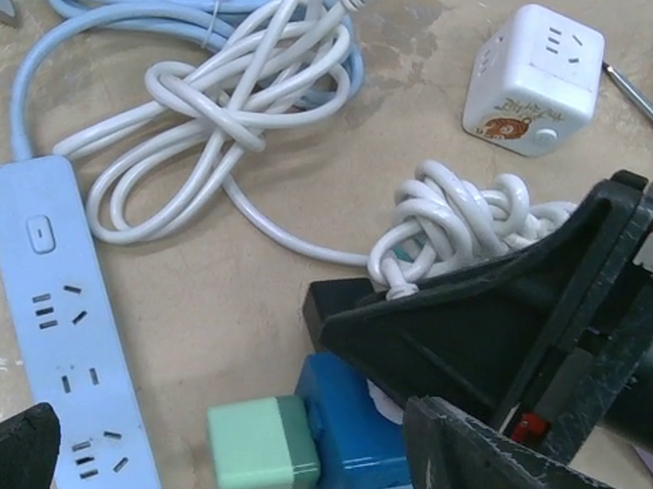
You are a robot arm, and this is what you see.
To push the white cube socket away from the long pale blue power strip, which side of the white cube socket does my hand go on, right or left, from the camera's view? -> left
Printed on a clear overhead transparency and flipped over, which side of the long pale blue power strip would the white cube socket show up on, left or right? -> left
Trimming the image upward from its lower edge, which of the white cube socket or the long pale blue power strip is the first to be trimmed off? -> the long pale blue power strip
